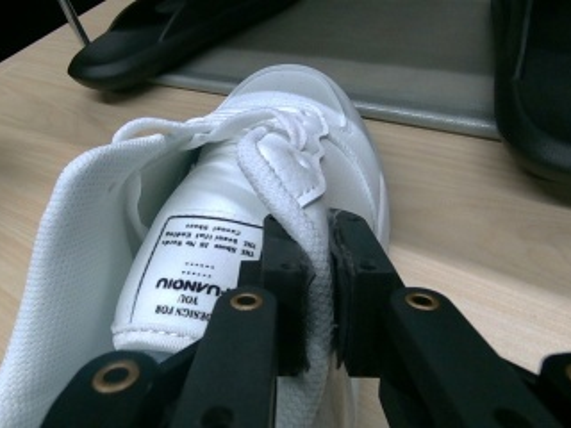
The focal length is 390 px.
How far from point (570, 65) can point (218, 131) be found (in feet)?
0.724

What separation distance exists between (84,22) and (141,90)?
246 mm

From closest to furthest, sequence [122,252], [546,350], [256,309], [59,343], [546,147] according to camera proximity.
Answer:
[256,309] → [59,343] → [122,252] → [546,350] → [546,147]

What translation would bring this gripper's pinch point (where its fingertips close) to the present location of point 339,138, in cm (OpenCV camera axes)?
(1.7, -4.0, 5.0)

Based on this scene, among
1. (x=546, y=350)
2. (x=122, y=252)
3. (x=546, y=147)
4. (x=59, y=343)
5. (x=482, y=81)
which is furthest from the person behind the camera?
(x=482, y=81)

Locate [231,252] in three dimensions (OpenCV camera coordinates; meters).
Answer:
(-0.014, 0.010, 0.098)

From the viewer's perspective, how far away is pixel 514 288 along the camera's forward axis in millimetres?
180

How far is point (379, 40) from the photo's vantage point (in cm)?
34.1

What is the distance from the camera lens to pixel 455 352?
0.058m

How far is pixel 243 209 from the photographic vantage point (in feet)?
0.362

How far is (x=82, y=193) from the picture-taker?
0.095m

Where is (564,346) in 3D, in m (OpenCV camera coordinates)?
(0.114, 0.054, 0.160)

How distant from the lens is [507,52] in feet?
0.781

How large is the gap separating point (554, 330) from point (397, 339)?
138 mm

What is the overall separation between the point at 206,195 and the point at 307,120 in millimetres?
62

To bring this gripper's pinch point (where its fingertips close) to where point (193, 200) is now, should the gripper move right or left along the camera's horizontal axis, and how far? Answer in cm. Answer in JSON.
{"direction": "left", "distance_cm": 3.3}

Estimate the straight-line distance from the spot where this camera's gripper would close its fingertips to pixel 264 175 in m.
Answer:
0.026

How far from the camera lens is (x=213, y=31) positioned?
361mm

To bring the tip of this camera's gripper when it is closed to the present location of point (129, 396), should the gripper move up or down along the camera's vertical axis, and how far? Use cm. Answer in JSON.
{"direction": "down", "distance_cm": 1.7}

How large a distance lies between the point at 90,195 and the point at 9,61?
1.645 feet

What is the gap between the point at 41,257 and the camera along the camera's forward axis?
0.090 meters

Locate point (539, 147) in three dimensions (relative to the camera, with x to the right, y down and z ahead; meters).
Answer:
(0.122, -0.032, 0.187)

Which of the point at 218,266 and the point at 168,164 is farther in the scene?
the point at 168,164

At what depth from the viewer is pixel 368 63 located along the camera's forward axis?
318mm

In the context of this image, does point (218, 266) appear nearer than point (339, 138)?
Yes

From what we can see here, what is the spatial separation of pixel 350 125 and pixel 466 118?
11.9 cm

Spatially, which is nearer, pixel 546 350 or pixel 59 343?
pixel 59 343
